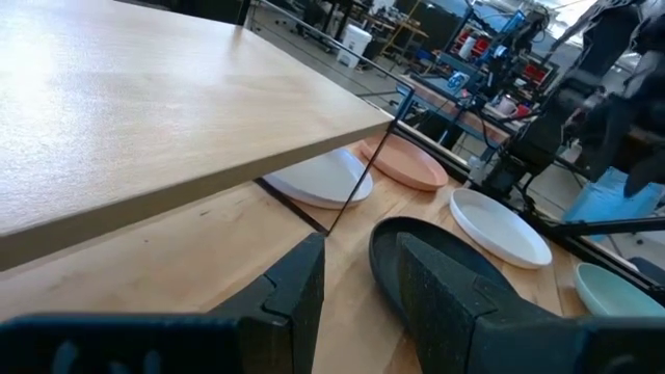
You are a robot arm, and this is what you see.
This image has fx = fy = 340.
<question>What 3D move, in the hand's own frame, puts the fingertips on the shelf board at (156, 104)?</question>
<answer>Left: 8.9 centimetres / up: 4.1 centimetres / forward: 5.4 centimetres.</answer>
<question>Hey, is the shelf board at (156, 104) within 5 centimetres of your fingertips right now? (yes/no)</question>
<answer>No.</answer>
